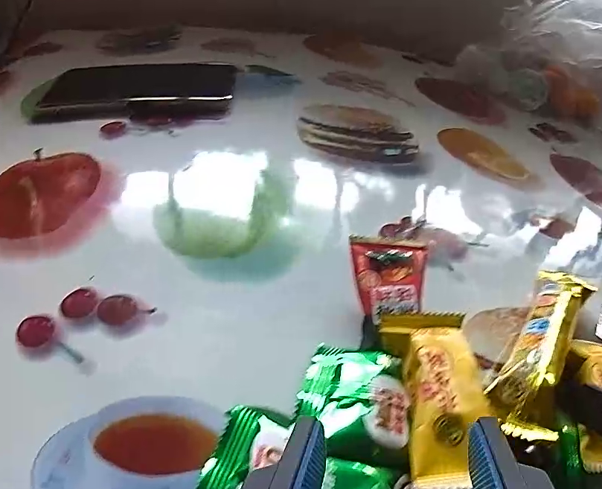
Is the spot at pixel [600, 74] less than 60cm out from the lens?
yes
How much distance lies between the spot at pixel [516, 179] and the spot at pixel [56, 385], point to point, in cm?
33.4cm
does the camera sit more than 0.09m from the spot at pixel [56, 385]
yes
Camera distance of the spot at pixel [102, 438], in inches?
6.1in
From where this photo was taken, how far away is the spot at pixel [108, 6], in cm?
45.5cm
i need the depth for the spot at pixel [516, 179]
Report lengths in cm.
33.0cm
